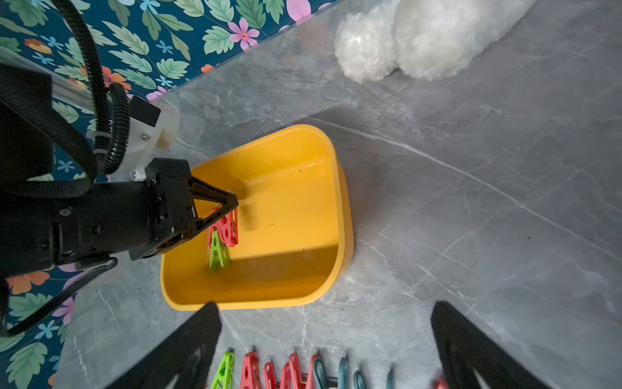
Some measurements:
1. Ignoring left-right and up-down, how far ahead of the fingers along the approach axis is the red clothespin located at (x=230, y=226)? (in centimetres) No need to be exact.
Close to 19 centimetres.
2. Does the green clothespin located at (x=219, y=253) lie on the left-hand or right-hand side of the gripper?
Left.
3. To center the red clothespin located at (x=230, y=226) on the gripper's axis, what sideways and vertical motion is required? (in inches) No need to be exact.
The alignment correction needed for the red clothespin located at (x=230, y=226) in the tool frame is 5 inches to the left and 4 inches down.
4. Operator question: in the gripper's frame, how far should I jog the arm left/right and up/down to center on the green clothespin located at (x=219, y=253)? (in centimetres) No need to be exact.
You'd move 14 centimetres to the left and 12 centimetres down.
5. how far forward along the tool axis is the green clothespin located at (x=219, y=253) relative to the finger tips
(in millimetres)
Still 167 millimetres.
